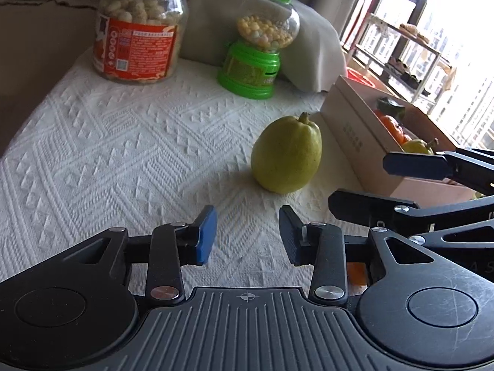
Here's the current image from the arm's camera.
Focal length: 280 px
If the items were listed from top to bottom as they appear in the image, would the green candy dispenser come before the green pear?
=> yes
If an object at the centre and the white textured cloth at pixel column 103, row 155 were listed from left to right, would the white textured cloth at pixel column 103, row 155 be listed after or before the centre object?
=> before
If this were one lens of a stereo pair, which would show the smaller disparity between left and right images: the green candy dispenser or the green pear?
=> the green candy dispenser
